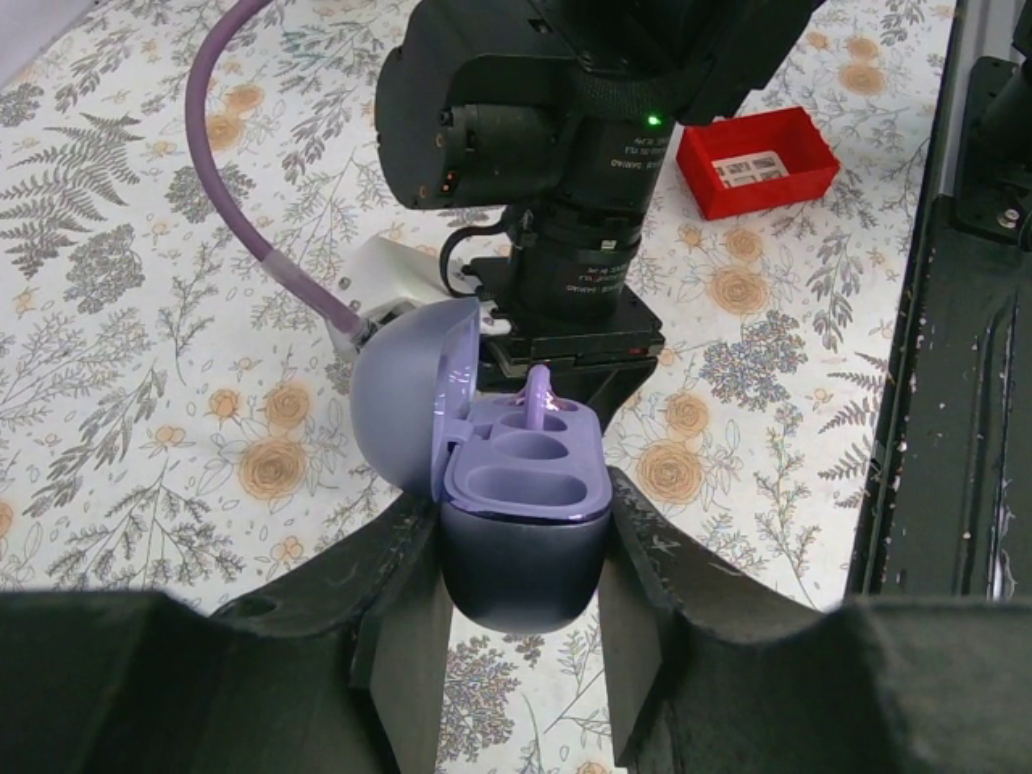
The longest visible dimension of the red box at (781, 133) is 0.108 m.
